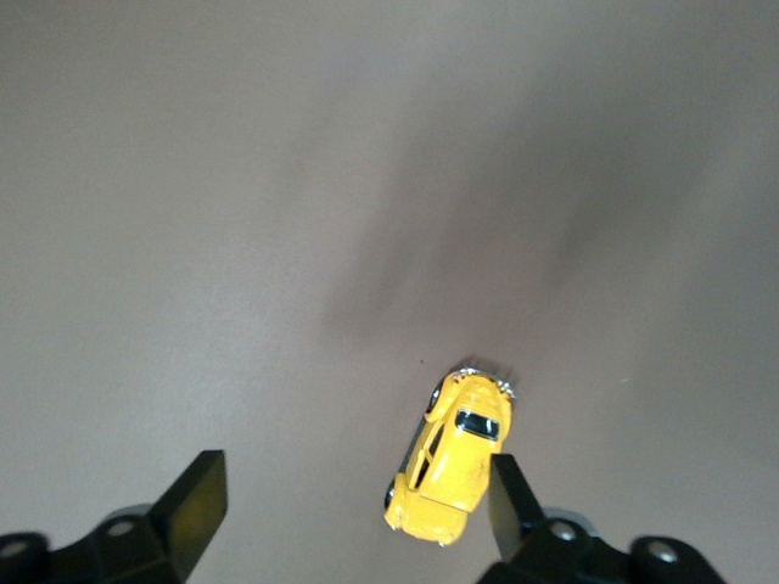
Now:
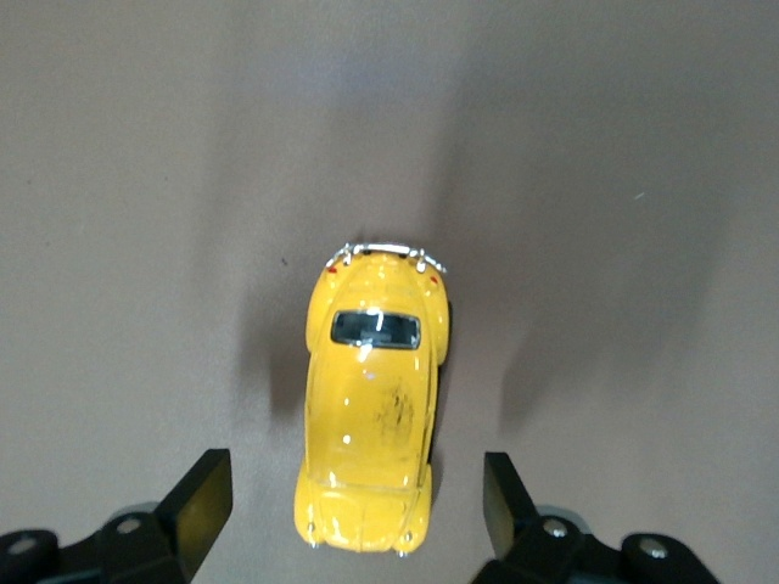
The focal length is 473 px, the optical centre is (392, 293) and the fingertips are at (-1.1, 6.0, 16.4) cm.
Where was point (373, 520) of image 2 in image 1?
[436, 522]
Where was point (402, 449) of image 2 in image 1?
[475, 490]
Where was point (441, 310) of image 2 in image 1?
[509, 420]
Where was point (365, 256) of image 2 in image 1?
[474, 376]
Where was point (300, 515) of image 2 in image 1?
[392, 509]
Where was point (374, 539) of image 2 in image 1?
[430, 533]
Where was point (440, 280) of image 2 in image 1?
[511, 402]
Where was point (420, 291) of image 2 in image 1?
[501, 406]
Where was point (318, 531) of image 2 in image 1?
[400, 521]
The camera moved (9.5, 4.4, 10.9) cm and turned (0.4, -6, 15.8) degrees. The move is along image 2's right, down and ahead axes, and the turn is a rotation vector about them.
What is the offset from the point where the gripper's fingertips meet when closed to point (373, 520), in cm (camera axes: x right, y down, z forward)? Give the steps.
In image 1: (436, 522)
Lens distortion: small
Without the rotation = (436, 522) rotated by (-0.4, 6, -15.8) degrees = (549, 503)
Parallax in x = 549 - 373 = 176 px
Pixels from centre = 549 - 392 = 157 px
Depth = (focal length * move right - pixels from centre * move ahead) / parallax = (473 * 9.5 - 157 * 10.9) / 176 = (4493.5 - 1711.3) / 176 = 2782.2 / 176 = 15.8 cm
Right of the camera = (x - centre x) * depth / focal length = (373 - 392) * 15.8 / 473 = -0.6 cm
Down from the camera = (y - centre y) * depth / focal length = (520 - 293) * 15.8 / 473 = 7.6 cm
From the fingertips = (right, down, depth) - fingertips = (-0.6, 7.6, 15.8) - (-1.1, 6.0, 16.4) = (0.5, 1.6, -0.6) cm
Between the fingers? maybe
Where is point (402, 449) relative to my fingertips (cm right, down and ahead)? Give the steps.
In image 1: (475, 490)
Lens distortion: small
Without the rotation = (475, 490) rotated by (-0.4, 6, -15.8) degrees = (580, 462)
Parallax in x = 580 - 402 = 178 px
Pixels from centre = 580 - 392 = 188 px
Depth = (focal length * move right - pixels from centre * move ahead) / parallax = (473 * 9.5 - 188 * 10.9) / 178 = (4493.5 - 2049.2) / 178 = 2444.3 / 178 = 13.7 cm
Right of the camera = (x - centre x) * depth / focal length = (402 - 392) * 13.7 / 473 = 0.3 cm
Down from the camera = (y - centre y) * depth / focal length = (449 - 293) * 13.7 / 473 = 4.5 cm
From the fingertips = (right, down, depth) - fingertips = (0.3, 4.5, 13.7) - (-1.1, 6.0, 16.4) = (1.4, -1.5, -2.7) cm
Between the fingers? maybe
